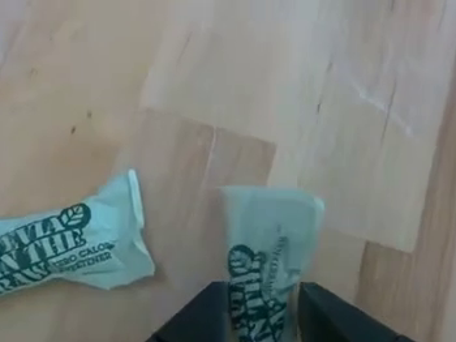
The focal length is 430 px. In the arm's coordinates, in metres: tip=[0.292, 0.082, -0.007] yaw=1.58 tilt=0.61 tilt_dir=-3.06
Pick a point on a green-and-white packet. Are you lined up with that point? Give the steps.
Green-and-white packet: at (274, 216)
Where the gripper would land if lowered vertically: (272, 304)
Offset right in the picture ~ 0.001 m
Offset up in the picture ~ 0.022 m
Picture right, in the arm's axes = (cos(yaw), sin(yaw)) = (cos(1.58), sin(1.58)) = (-0.009, 1.000)
Picture up, in the arm's axes = (-sin(yaw), cos(yaw)) = (-1.000, -0.009)
Move = offset right * picture right + offset up * picture up = 0.001 * (-0.009, 1.000) + 0.022 * (-1.000, -0.009) = (-0.022, 0.001) m
Target = tip + move = (0.292, 0.082) + (-0.022, 0.001) = (0.270, 0.083) m
Length of the move = sqrt((-0.022)**2 + 0.001**2) = 0.022 m
Lined up (within 0.02 m)? 0.022 >= 0.02, so no
